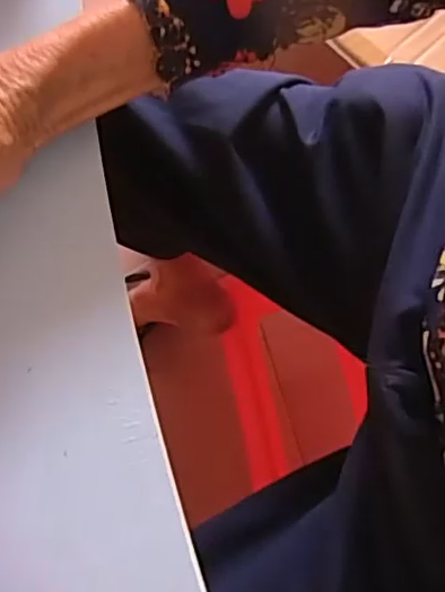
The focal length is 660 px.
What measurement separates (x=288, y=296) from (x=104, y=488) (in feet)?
0.825

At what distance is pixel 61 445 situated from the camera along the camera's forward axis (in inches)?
10.31

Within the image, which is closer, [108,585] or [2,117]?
[2,117]

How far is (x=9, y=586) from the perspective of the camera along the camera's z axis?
0.246 m

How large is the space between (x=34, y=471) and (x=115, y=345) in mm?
56

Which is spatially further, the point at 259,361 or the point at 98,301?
the point at 259,361

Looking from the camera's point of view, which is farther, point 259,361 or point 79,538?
point 259,361

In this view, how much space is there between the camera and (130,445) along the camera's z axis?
0.266 metres

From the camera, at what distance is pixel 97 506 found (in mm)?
261

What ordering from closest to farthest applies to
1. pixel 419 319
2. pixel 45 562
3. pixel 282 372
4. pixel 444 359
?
1. pixel 45 562
2. pixel 444 359
3. pixel 419 319
4. pixel 282 372

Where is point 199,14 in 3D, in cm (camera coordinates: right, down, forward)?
(-0.8, -11.5, 25.7)

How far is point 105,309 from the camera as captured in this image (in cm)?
27.7

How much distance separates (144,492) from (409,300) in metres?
0.212

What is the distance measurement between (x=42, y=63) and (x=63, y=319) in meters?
0.106

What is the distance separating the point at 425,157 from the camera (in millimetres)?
437

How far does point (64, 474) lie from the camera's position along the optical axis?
0.852ft

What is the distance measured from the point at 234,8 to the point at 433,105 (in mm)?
228

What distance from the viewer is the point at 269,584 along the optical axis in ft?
1.485

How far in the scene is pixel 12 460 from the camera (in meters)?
0.257

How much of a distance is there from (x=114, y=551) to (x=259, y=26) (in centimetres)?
21.7

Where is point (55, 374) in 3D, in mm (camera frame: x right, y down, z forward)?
(-68, 31, 268)

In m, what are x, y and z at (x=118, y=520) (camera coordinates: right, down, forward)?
(-0.040, 0.082, 0.262)

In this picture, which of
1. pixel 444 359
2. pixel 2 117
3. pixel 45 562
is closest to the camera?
pixel 2 117
